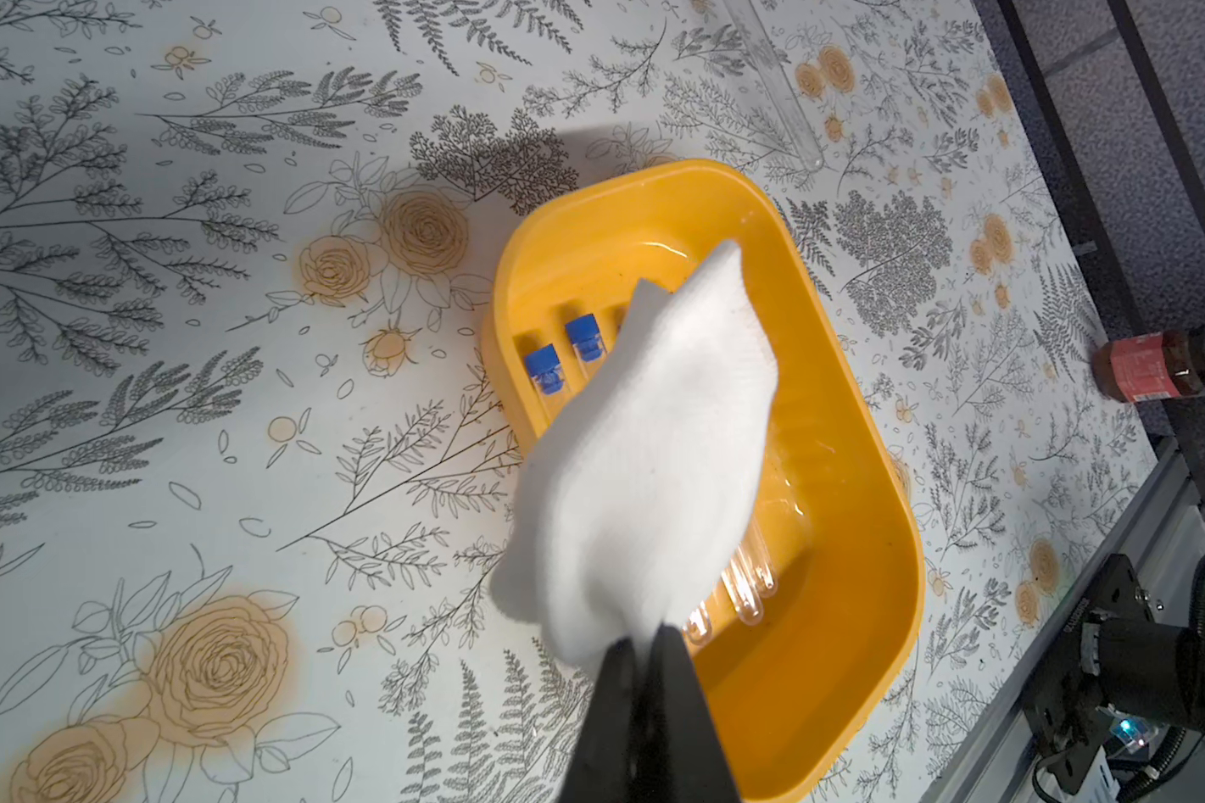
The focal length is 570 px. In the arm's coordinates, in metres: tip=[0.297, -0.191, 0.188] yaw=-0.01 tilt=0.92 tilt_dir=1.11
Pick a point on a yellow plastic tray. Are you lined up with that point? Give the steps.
Yellow plastic tray: pixel (795, 678)
Going straight down, the gripper lands at: (433, 583)
Offset right in the picture ≈ 0.169 m
Offset up in the picture ≈ -0.044 m
Picture right, in the arm's axes = (cos(yaw), sin(yaw)) = (cos(-0.01), sin(-0.01)) = (1.000, -0.010)
Picture up, in the arm's axes = (-sin(yaw), cos(yaw)) = (0.010, 1.000)
Move = offset right × picture right + offset up × picture up = 0.169 × (1.000, -0.010) + (-0.044) × (0.010, 1.000) = (0.169, -0.046) m
Goal = tip + move = (0.297, -0.191) + (0.169, -0.046) = (0.466, -0.237) m
Length of the move = √(0.169² + (-0.046)²) = 0.175 m
Lined up (within 0.02 m)? 0.175 ≥ 0.02, so no
